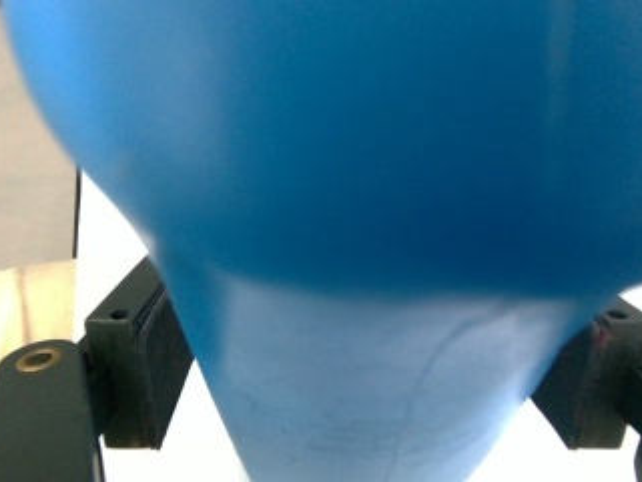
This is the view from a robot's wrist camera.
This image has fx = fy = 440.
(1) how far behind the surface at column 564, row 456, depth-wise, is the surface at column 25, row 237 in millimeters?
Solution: 1117 mm
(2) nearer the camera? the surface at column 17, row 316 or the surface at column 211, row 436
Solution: the surface at column 211, row 436
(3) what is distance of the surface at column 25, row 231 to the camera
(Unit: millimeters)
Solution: 1288 mm
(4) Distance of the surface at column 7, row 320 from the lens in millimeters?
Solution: 312 mm
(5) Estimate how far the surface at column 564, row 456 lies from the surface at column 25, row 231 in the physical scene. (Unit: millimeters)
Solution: 1508 mm
